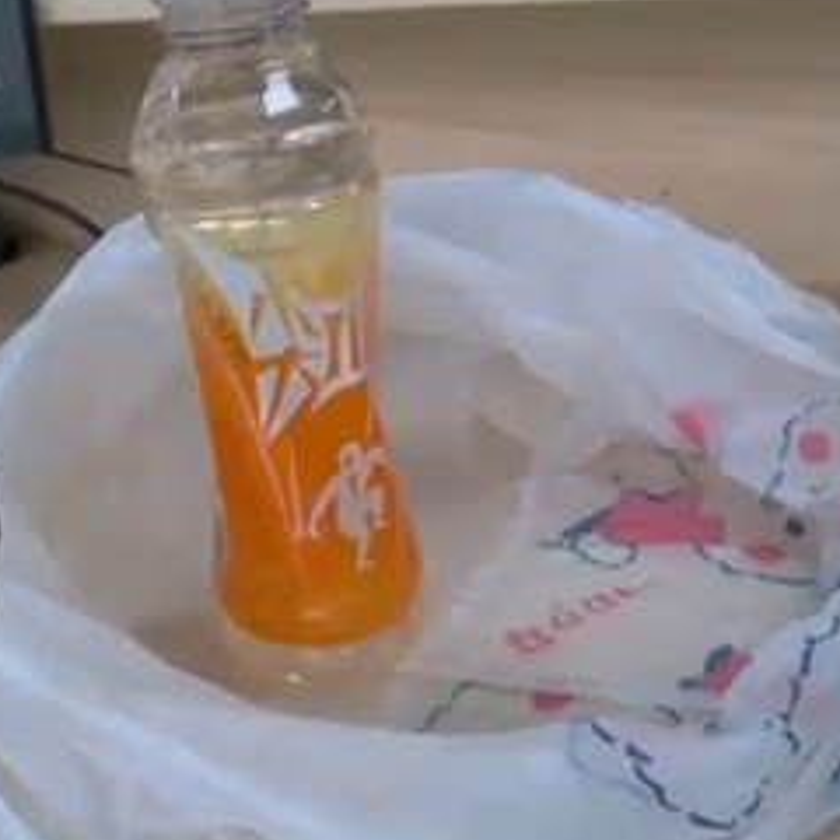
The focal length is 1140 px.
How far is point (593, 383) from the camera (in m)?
0.445
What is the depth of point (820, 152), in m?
0.574
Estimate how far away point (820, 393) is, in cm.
38.5
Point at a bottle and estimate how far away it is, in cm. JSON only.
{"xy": [253, 145], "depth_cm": 28.2}
